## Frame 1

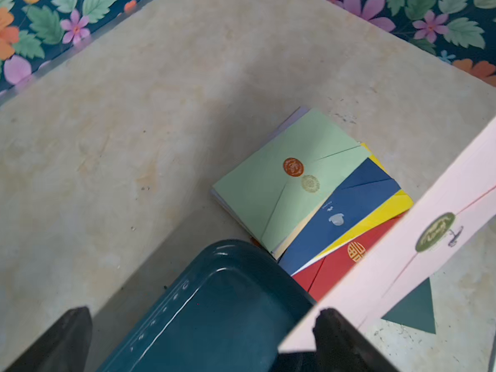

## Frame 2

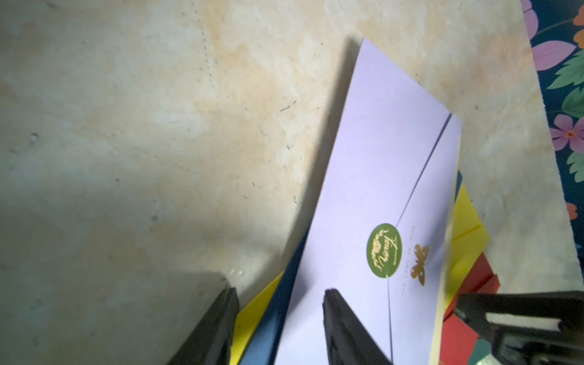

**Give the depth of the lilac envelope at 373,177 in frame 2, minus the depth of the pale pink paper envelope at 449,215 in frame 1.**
-3.4 centimetres

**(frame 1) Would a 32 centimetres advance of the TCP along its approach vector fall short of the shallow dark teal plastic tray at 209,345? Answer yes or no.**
no

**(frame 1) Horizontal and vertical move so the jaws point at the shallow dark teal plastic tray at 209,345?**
right by 0.2 centimetres, down by 21.9 centimetres

